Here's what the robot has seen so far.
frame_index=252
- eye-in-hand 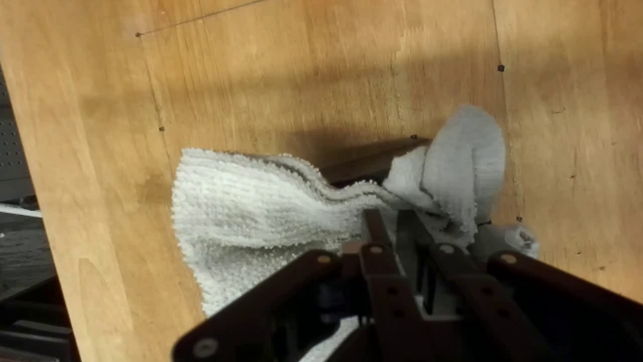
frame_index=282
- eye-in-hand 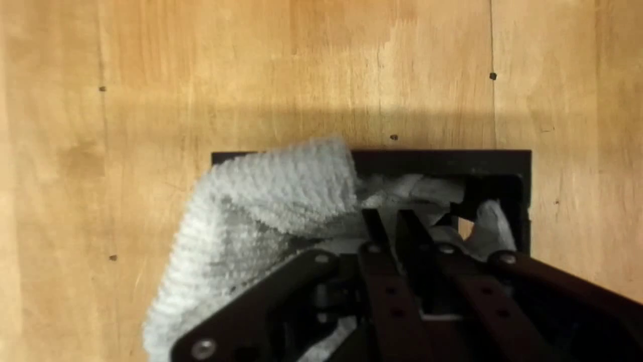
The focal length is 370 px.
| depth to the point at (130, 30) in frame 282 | 288 mm |
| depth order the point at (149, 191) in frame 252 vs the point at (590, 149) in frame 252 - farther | the point at (149, 191) in frame 252 |
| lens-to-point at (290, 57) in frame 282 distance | 284 mm |
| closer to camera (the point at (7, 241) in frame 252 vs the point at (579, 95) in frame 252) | the point at (579, 95) in frame 252 |
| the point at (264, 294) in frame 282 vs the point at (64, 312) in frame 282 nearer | the point at (264, 294) in frame 282 |
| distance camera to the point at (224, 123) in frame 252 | 337 mm |
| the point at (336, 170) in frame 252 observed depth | 314 mm |
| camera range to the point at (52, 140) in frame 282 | 294 mm |
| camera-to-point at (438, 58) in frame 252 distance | 305 mm |
